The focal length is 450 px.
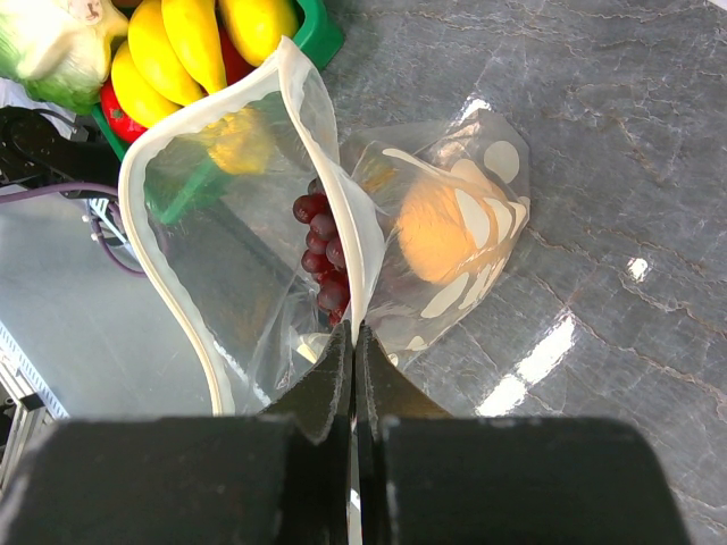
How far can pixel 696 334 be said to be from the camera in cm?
28.3

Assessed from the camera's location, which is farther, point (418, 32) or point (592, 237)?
point (418, 32)

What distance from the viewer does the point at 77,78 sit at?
1.173 ft

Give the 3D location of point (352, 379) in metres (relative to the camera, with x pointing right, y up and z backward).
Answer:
(-0.002, -0.025, -0.104)

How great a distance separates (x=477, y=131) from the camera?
0.33 m

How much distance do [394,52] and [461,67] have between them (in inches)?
2.24

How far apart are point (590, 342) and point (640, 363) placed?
0.110 ft

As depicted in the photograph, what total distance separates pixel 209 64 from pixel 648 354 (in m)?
0.37

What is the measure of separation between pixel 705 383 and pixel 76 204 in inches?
27.41

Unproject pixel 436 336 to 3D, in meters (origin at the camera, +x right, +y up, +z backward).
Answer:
(0.062, -0.052, -0.368)

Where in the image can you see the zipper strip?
[170, 284]

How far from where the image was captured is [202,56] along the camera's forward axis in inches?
12.24

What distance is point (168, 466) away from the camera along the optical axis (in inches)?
1.25

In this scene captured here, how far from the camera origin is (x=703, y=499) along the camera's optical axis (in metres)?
0.30

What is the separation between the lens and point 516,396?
347 mm

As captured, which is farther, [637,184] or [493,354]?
[493,354]

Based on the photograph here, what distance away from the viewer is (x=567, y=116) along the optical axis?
0.975ft

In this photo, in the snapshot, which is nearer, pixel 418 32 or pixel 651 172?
pixel 651 172
